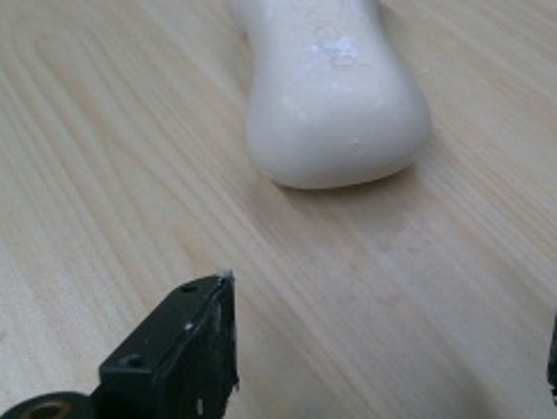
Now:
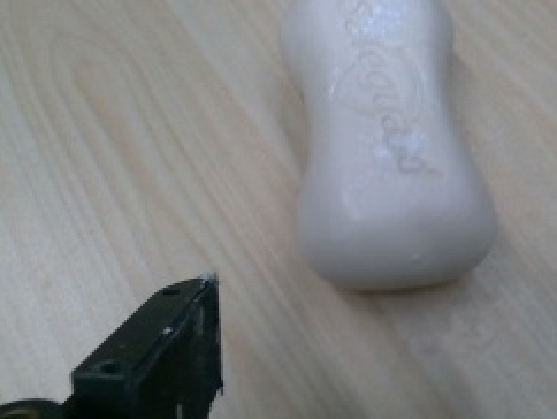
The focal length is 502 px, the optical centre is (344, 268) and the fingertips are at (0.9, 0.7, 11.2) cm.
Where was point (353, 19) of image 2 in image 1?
out of view
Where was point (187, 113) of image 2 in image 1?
[143, 70]
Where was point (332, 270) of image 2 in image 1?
[280, 166]
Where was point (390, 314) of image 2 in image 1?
[341, 217]
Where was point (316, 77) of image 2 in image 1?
[255, 5]
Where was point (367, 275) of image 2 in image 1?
[312, 166]
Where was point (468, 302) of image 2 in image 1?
[416, 203]
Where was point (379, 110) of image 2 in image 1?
[312, 23]
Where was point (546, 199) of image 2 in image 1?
[482, 113]
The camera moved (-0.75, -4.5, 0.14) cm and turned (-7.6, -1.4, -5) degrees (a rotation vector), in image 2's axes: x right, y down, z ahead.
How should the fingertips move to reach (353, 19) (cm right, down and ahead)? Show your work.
Same point in image 1: out of view, so can't triangulate
Estimated depth ≈ 13.3 cm
Right of the camera = (x - centre x) × depth / focal length = (353 - 344) × 13.3 / 502 = 0.2 cm
Down from the camera = (y - centre y) × depth / focal length = (19 - 268) × 13.3 / 502 = -6.6 cm
Offset = (right, down, depth) - fingertips = (0.2, -6.6, 13.3) - (0.9, 0.7, 11.2) = (-0.7, -7.3, 2.1) cm
Between the fingers? no
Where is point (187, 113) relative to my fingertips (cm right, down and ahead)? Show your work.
Same point in image 1: (143, 70)
Lens distortion: small
Without the rotation = (143, 70) rotated by (7.6, 1.4, 5) degrees = (166, -27)
Disparity in y = -27 - 113 = -140 px
Pixels from centre = -27 - 268 = -295 px
Depth = (focal length × move down - pixels from centre × move ahead) / disparity = (502 × (-4.5) - (-295) × 0.14) / (-140) = (-2259 - (-41.3)) / (-140) = -2217.7 / (-140) = 15.8 cm
Right of the camera = (x - centre x) × depth / focal length = (187 - 344) × 15.8 / 502 = -4.9 cm
Down from the camera = (y - centre y) × depth / focal length = (113 - 268) × 15.8 / 502 = -4.9 cm
Offset = (right, down, depth) - fingertips = (-4.9, -4.9, 15.8) - (0.9, 0.7, 11.2) = (-5.8, -5.6, 4.6) cm
Between the fingers? no
